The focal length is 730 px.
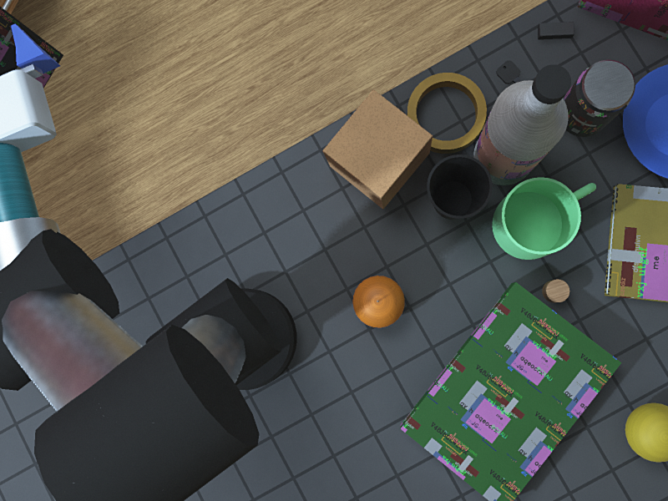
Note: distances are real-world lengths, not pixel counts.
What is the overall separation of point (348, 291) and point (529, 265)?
22.8 centimetres

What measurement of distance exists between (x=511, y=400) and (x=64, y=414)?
1.855 feet

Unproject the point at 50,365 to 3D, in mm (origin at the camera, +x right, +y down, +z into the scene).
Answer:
(-197, 80, 510)

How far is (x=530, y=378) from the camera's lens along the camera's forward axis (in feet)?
2.846

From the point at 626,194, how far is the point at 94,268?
2.046 feet

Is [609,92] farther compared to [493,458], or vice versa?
[493,458]

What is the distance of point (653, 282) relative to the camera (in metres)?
0.882

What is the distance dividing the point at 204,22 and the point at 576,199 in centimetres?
133.1

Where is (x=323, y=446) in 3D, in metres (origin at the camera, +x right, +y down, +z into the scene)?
(-0.013, 0.245, 0.917)

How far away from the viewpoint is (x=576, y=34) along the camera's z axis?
3.052ft

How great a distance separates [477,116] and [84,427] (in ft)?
2.085

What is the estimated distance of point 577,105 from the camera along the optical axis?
2.732 ft

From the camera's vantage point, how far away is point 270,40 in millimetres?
1867

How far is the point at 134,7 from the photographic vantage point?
1.908m

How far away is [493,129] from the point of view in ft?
2.440

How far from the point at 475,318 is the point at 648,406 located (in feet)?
0.721

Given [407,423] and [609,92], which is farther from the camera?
[407,423]

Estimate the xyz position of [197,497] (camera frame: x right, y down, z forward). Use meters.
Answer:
(-0.172, 0.312, 0.926)

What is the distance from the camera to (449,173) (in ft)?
2.914

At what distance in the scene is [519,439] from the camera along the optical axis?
86.3 centimetres

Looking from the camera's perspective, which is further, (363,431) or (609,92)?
(363,431)
